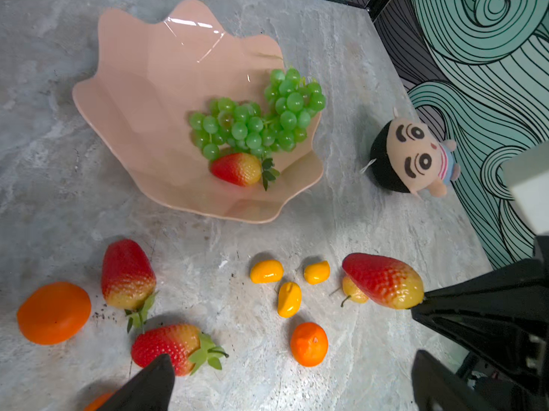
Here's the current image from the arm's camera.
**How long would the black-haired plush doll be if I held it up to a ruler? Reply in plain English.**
Roughly 0.140 metres at its longest.

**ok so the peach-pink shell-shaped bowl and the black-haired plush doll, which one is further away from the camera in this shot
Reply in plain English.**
That would be the black-haired plush doll.

